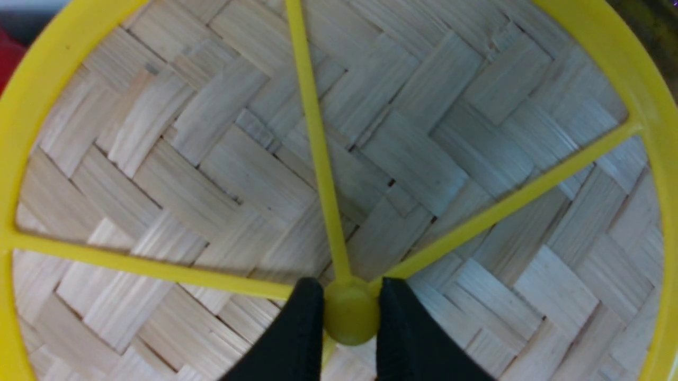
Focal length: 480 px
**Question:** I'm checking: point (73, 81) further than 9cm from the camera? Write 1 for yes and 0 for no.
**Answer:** 1

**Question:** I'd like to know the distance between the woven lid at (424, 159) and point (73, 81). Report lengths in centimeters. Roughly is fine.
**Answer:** Around 10cm, point to point.

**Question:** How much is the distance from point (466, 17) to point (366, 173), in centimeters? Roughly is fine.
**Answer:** Somewhere around 6cm.

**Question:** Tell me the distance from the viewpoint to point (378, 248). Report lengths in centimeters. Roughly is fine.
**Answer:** Approximately 13cm.

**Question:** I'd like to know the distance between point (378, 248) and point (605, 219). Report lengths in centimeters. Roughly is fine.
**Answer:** About 7cm apart.

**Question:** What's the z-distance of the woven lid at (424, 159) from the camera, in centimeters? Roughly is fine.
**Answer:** I'd say 14cm.

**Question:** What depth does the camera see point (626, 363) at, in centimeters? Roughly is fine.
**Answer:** Maybe 14cm.

